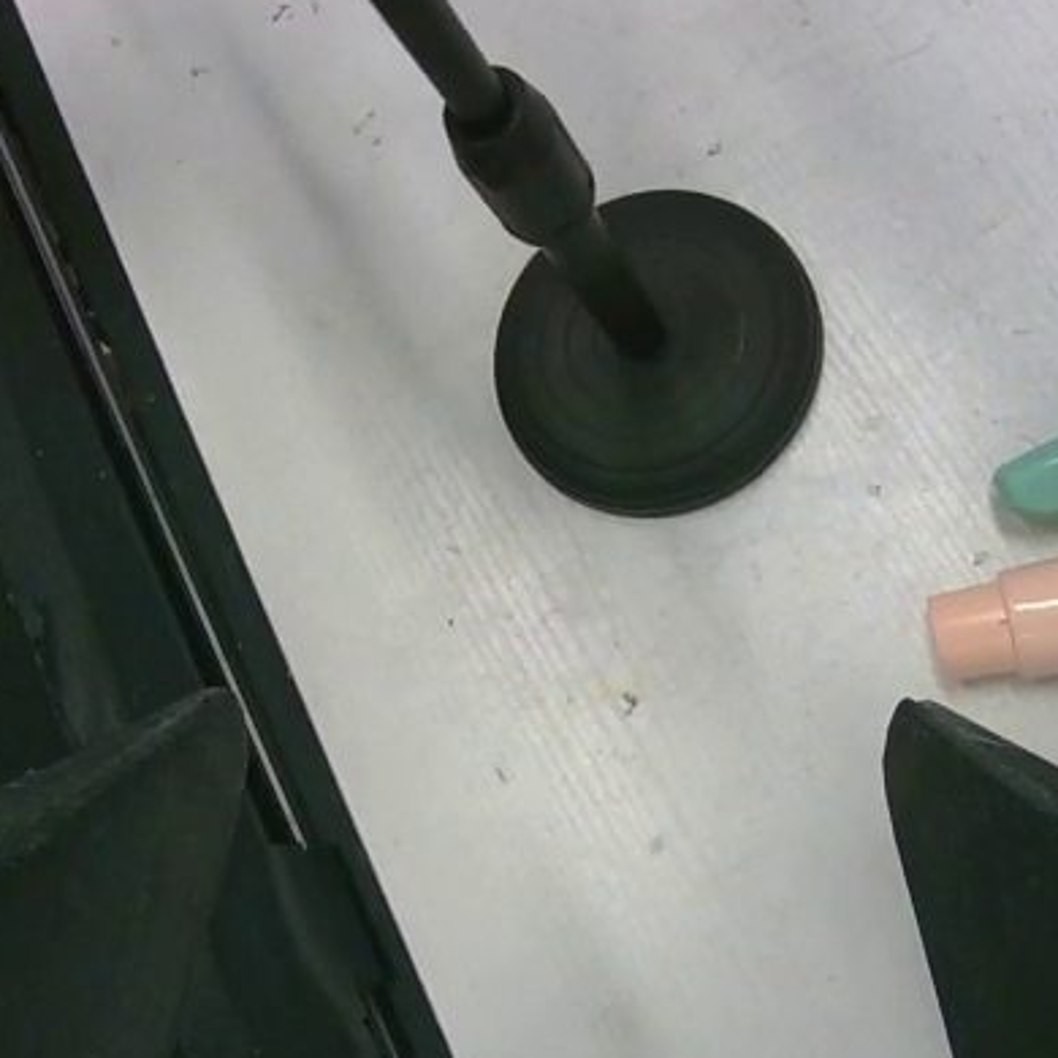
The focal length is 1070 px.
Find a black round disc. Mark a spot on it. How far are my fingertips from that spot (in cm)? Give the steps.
Where the fingertips would meet: at (562, 725), depth ≈ 14.9 cm
Black round disc: at (638, 438), depth ≈ 34.2 cm
Forward = object depth − fingertip depth = 34.2 − 14.9 = 19.3 cm
Right of the fingertips ≈ 2.1 cm
Down from the fingertips ≈ -6.7 cm
Distance = √(forward² + right² + down²) = √(19.3² + 2.1² + (-6.7)²) = 20.5 cm
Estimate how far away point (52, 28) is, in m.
0.472
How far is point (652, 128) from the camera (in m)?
0.372
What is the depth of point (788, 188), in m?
0.353
